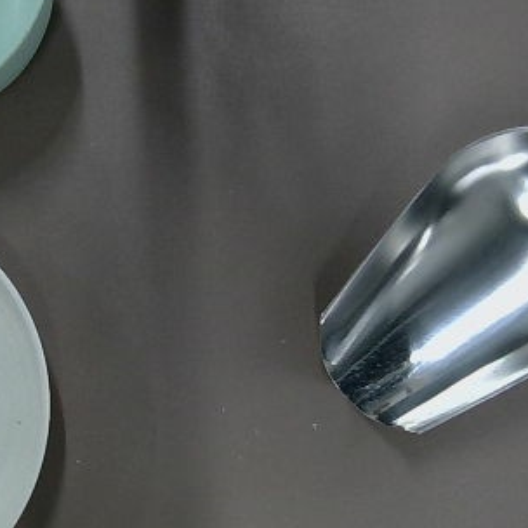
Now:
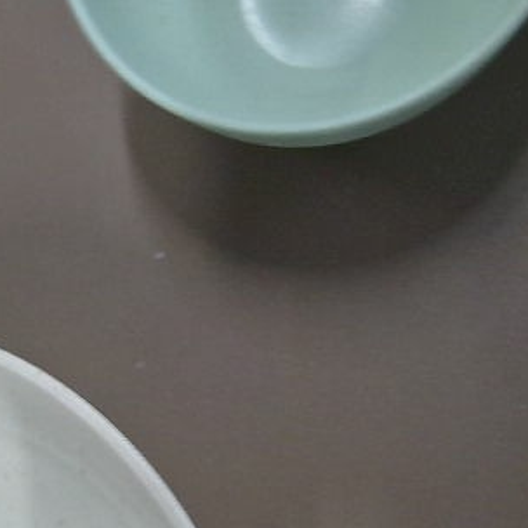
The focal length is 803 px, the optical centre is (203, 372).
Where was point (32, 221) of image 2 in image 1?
out of view
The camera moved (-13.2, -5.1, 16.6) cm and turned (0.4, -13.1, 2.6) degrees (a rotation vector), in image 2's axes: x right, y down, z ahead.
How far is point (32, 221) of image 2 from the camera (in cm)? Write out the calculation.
In image 1: out of view, so can't triangulate
Depth by eye ~ 31.2 cm
